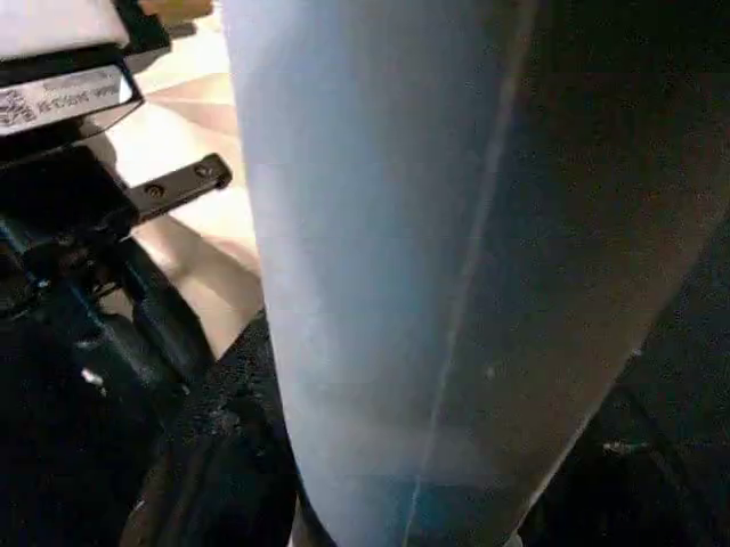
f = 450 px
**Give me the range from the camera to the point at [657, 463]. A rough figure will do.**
6 cm.

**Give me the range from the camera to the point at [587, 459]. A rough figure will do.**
7 cm.

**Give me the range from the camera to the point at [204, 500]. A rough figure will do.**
6 cm.

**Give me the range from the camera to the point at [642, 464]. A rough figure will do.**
7 cm.

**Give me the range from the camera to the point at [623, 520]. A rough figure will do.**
7 cm.

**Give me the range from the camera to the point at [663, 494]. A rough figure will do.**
6 cm.

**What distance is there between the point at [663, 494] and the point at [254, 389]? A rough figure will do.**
I'd say 6 cm.

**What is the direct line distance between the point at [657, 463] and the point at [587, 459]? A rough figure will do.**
Estimated: 1 cm.

